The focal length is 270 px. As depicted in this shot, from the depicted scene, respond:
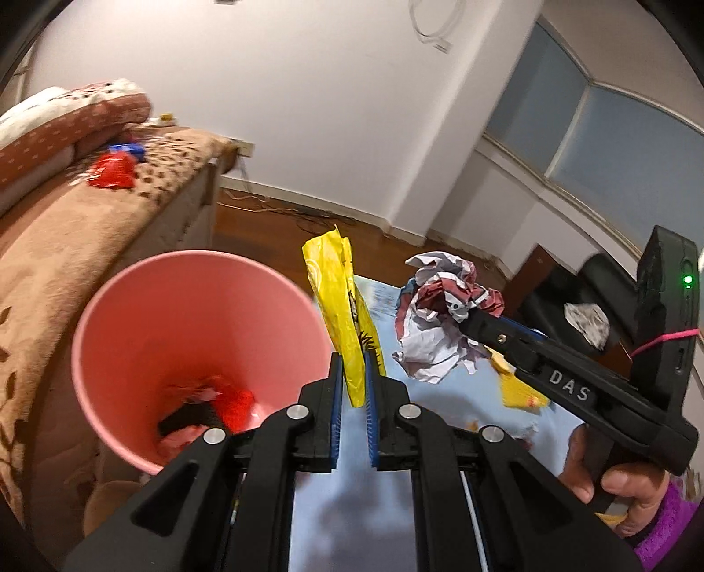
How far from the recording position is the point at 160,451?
0.220 metres

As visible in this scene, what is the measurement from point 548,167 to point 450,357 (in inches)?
101.95

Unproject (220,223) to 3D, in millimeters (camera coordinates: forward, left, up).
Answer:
(1234, 673, 339)

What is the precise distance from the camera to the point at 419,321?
16.0 centimetres

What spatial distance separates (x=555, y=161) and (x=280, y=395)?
2.673 metres

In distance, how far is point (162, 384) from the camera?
0.281m

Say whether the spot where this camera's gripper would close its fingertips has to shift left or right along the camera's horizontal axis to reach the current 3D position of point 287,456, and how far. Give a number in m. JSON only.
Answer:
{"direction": "left", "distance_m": 0.017}

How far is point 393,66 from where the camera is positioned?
1167 millimetres

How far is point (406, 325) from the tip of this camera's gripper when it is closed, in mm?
47

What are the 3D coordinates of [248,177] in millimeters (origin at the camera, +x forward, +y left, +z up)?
(1516, 659, 709)

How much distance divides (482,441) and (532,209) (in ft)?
8.773

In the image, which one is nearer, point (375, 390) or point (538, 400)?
point (375, 390)

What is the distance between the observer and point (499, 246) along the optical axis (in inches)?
90.29

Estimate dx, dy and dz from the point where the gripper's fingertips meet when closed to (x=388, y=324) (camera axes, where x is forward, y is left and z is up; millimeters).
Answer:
(208, -45, -10)

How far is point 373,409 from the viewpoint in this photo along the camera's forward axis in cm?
8.4

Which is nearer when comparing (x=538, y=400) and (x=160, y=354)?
(x=160, y=354)

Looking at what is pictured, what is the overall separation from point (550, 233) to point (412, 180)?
1352mm

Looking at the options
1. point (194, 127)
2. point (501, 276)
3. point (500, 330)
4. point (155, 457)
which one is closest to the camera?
point (500, 330)

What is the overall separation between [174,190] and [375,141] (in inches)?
54.42

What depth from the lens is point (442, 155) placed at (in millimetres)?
1472

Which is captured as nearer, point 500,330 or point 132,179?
point 500,330

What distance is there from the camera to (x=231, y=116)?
1.237 m

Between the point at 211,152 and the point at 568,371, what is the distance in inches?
32.70

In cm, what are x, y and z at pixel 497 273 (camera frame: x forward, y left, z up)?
(226.3, -134.4, 15.3)

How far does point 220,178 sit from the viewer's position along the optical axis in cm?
78.8

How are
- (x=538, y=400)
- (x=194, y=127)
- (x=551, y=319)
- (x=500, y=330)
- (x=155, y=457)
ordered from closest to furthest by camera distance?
(x=500, y=330)
(x=155, y=457)
(x=538, y=400)
(x=551, y=319)
(x=194, y=127)

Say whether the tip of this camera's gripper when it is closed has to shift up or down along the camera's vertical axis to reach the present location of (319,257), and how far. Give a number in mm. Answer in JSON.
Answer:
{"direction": "up", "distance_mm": 51}
